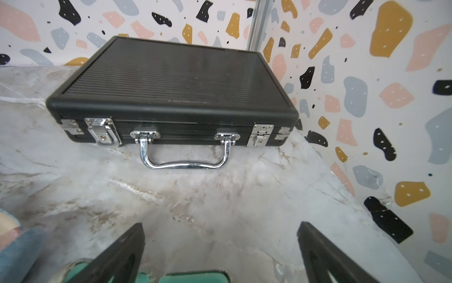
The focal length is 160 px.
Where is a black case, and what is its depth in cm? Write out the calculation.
Position in the image: (192, 91)
Edge pixels: (58, 88), (286, 95)
Size in pixels = sqrt((286 - 58)**2 + (95 - 88)**2) = 228 px
Actual size ~ 28.8 cm
Distance = focal length * actual size / size in pixels = 160 * 28.8 / 228 = 20.2 cm
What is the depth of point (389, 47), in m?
0.209
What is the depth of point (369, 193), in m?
0.247
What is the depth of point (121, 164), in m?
0.200
